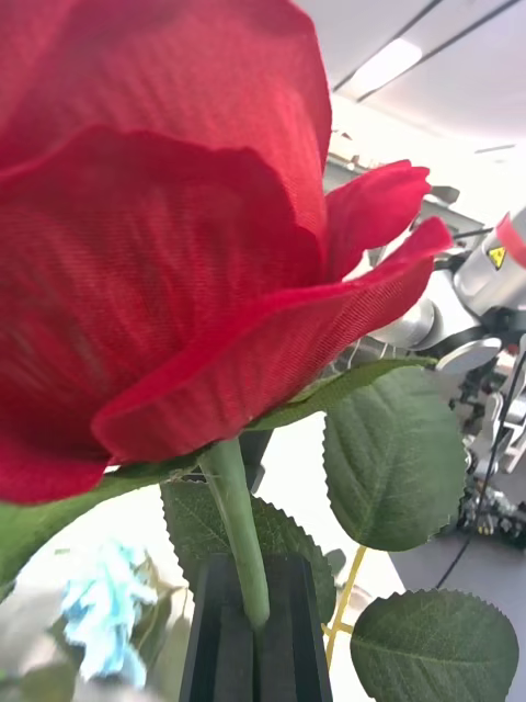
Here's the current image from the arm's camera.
At what distance from the camera does the spot at (408, 146) appear?
(A) 17.17 metres
(B) 4.68 metres
(C) 8.96 metres
(B) 4.68 metres
Find out if the spot at (492, 407) is farther than 5 metres from the camera
(A) No
(B) Yes
(A) No
Could you estimate how far the spot at (373, 6) is from the camera?
(A) 1.79 metres
(B) 3.24 metres
(B) 3.24 metres
I want the one farther from the camera, the spot at (489, 443) or the spot at (411, 568).
(A) the spot at (489, 443)
(B) the spot at (411, 568)
(A) the spot at (489, 443)
the depth at the spot at (441, 104)?
(A) 2.68 metres
(B) 6.54 metres
(C) 4.19 metres
(C) 4.19 metres
Estimate the distance from the camera to the spot at (370, 113).
(A) 4.80 metres
(B) 8.10 metres
(C) 2.84 metres
(A) 4.80 metres
